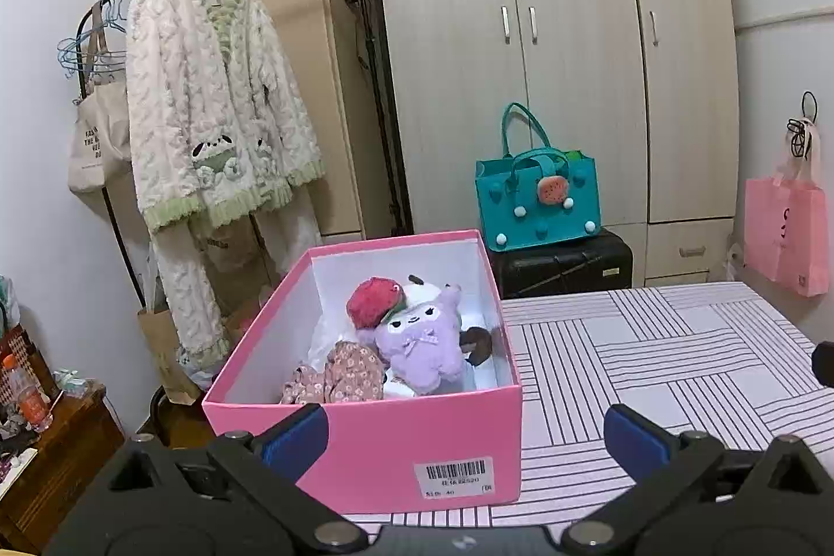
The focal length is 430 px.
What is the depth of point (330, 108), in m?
1.100
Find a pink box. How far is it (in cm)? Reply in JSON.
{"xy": [393, 442], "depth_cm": 24.3}
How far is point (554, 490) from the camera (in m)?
0.286
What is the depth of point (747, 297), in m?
0.493
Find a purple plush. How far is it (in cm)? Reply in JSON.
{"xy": [419, 341], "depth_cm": 35.1}
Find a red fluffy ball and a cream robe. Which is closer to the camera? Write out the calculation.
Red fluffy ball: pixel (376, 303), depth ≈ 37.8 cm
Cream robe: pixel (219, 141), depth ≈ 76.7 cm
Depths: 37.8 < 76.7
Answer: red fluffy ball
